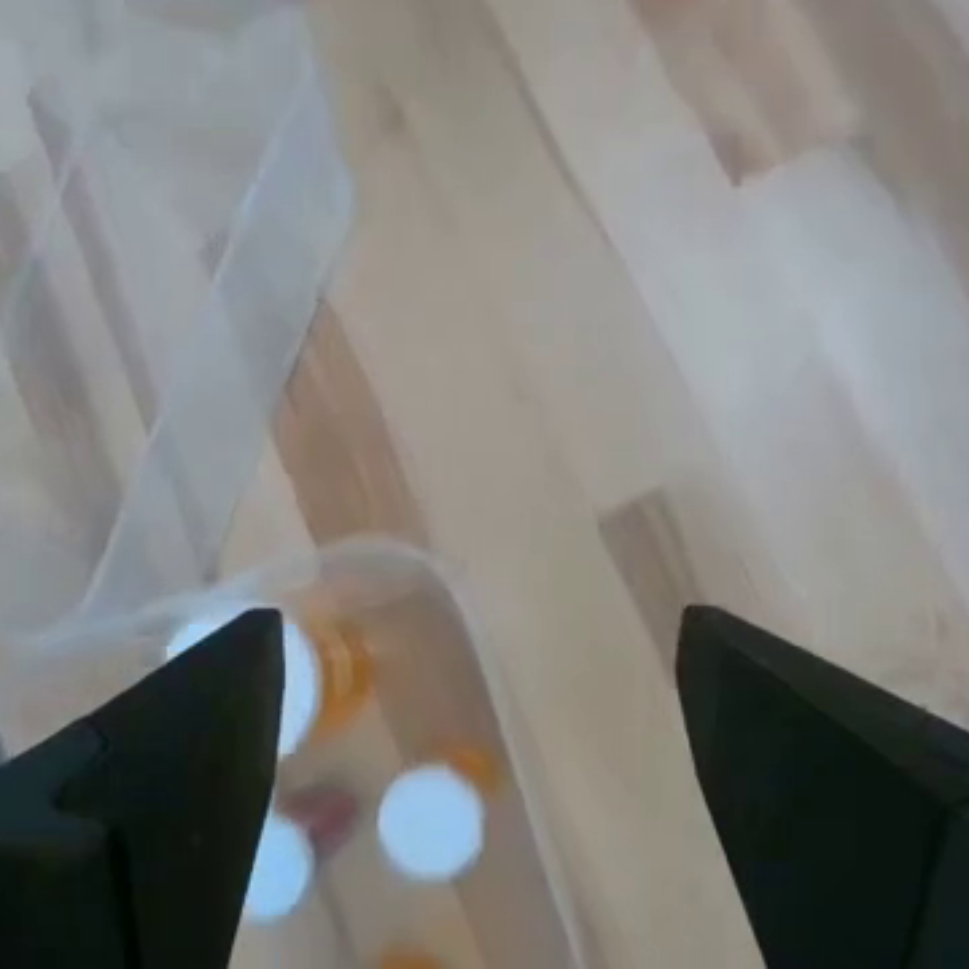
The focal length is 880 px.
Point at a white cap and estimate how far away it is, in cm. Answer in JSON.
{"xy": [432, 806], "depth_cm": 22.3}
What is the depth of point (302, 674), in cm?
23.0
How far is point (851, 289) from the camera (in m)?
0.271
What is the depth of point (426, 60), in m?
0.313
